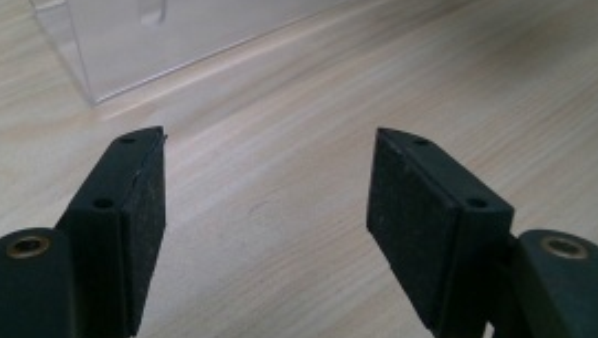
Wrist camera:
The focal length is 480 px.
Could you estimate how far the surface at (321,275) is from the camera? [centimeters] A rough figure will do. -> The surface at (321,275) sits about 16 centimeters away.
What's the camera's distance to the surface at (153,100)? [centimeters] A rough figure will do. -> 19 centimeters, roughly.
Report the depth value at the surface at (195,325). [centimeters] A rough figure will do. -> Its depth is about 14 centimeters.
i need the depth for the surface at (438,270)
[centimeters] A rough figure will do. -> About 8 centimeters.
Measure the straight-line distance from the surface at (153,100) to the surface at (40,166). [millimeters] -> 50 millimeters or so.
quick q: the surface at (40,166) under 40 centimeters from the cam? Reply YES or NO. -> YES
